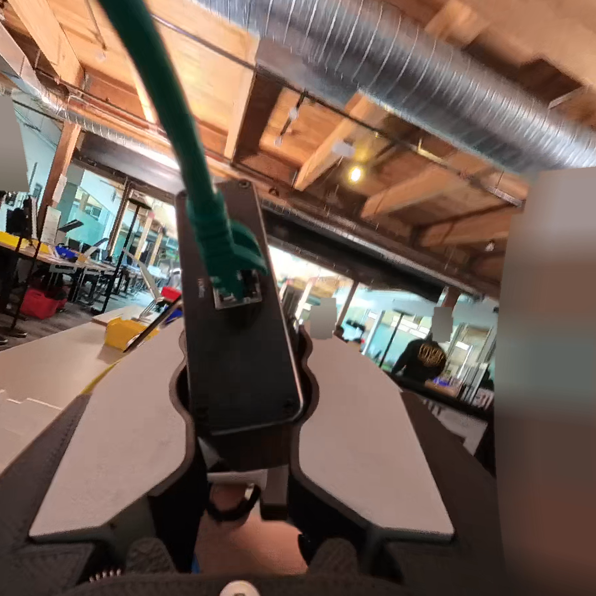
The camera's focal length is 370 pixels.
Estimate the camera's range to pixel (558, 51).
=> 2.4 m
does pixel (493, 167) exceed 3 m in distance from the camera
Answer yes or no.
=> Yes
Let me know whether pixel (352, 452) is farther from the camera than 0.2 m. Answer yes or no.
=> No
need distance pixel (206, 351) to pixel (49, 234)
=> 3.9 m
